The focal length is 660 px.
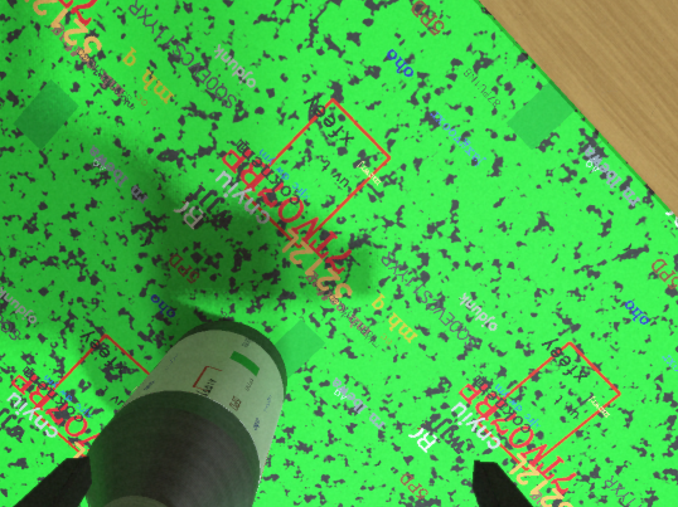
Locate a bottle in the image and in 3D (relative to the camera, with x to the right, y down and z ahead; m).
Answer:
(184, 452), at (-0.049, 0.064, 0.209)

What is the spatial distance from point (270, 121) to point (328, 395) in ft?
0.43

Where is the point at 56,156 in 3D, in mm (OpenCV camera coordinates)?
(-129, -44, 300)

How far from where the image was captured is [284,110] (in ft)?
0.96

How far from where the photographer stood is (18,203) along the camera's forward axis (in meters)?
0.30

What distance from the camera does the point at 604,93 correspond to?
3.394 feet

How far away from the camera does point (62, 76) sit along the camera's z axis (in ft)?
0.96

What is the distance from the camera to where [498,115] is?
0.944 feet

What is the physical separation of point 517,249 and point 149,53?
0.18 metres

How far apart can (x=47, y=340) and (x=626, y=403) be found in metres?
0.28

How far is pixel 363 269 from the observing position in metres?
0.30

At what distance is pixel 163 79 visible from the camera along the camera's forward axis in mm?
291

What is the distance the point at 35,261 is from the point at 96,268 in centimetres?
2.9

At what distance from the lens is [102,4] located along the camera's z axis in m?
0.28

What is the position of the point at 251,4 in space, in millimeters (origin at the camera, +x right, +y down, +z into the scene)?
(-37, -106, 283)
